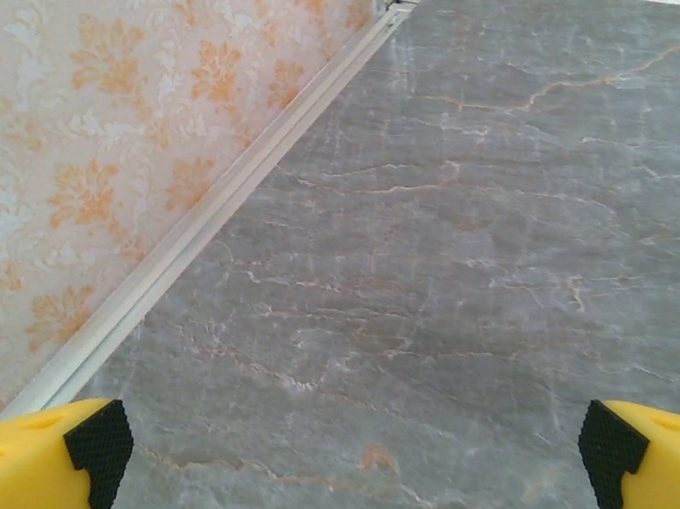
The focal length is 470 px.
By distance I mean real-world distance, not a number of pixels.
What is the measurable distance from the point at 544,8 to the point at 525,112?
0.142 meters

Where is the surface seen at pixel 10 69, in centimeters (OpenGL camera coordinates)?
(-18.0, 10.1, -25.4)

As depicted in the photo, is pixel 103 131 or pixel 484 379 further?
pixel 103 131

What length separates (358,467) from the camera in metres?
0.226

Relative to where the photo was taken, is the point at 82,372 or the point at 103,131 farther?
the point at 103,131

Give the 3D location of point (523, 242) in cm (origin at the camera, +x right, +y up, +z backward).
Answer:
(11.1, 0.7, -27.8)

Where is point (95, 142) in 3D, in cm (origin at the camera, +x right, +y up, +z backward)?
(-16.2, 7.4, -30.9)

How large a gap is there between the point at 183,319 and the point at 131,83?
16.5cm

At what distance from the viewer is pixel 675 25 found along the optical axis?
36.3cm

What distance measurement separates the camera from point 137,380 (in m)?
0.274

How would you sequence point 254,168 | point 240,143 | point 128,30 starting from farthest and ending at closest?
point 240,143 > point 254,168 > point 128,30

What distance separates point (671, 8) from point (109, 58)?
437mm

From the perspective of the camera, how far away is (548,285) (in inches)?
10.24

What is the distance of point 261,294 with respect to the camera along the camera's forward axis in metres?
0.291

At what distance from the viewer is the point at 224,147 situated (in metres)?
0.406

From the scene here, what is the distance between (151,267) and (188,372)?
0.103 meters

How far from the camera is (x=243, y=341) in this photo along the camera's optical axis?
276 millimetres

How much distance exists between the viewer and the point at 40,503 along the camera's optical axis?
70 millimetres

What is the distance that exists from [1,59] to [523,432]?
330 millimetres

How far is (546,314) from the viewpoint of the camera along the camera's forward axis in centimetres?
25.1

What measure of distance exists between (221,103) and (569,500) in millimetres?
360

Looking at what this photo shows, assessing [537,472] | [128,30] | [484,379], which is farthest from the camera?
[128,30]

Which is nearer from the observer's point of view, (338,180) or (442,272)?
(442,272)
